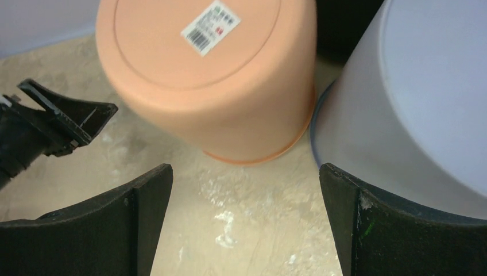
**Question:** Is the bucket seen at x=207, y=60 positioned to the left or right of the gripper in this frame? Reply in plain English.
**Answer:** In the photo, the bucket seen at x=207, y=60 is found to the left of the gripper.

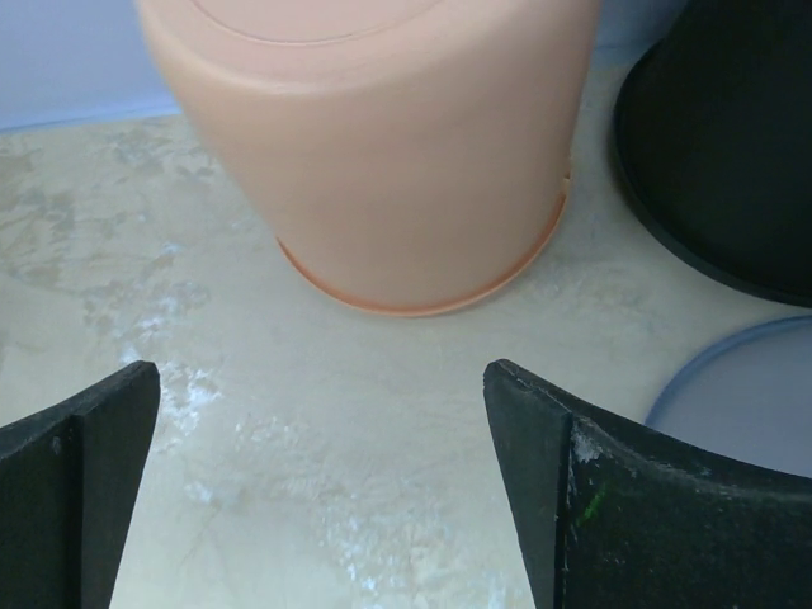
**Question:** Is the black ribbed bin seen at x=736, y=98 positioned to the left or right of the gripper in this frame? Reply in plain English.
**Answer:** In the photo, the black ribbed bin seen at x=736, y=98 is found to the right of the gripper.

